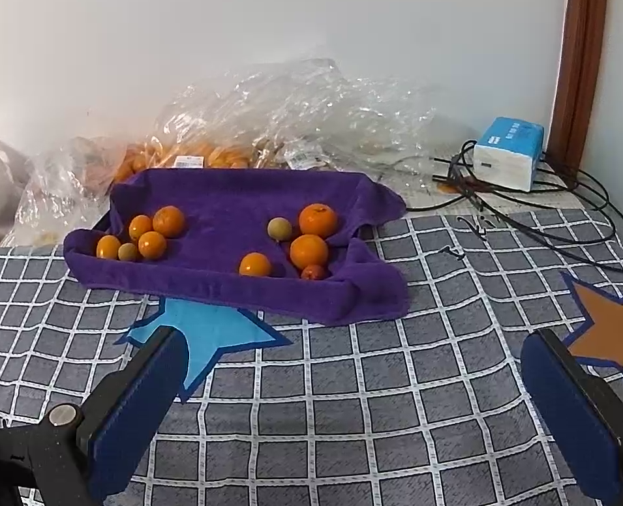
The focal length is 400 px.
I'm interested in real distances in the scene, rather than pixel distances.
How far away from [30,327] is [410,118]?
581 mm

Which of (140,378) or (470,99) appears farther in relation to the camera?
(470,99)

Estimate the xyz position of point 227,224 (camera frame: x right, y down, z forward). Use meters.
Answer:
(-0.104, -0.034, 0.492)

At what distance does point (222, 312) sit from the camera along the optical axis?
15.35 inches

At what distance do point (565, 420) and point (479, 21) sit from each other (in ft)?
2.10

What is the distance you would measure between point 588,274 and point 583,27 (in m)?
0.42

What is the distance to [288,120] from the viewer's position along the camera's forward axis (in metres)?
0.58

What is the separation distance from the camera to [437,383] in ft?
0.99

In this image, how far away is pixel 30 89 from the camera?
60.6cm

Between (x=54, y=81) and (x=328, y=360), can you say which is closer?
(x=328, y=360)

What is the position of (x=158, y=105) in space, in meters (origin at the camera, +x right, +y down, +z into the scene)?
(-0.274, -0.251, 0.635)

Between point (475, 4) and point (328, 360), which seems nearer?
point (328, 360)

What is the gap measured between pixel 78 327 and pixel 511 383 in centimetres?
42.2

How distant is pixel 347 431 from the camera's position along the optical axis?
281 mm

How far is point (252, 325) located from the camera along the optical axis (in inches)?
14.79

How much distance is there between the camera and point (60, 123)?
25.69 inches

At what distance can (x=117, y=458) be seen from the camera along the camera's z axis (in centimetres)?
7.1

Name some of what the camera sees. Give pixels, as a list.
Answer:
- purple towel (231, 274)
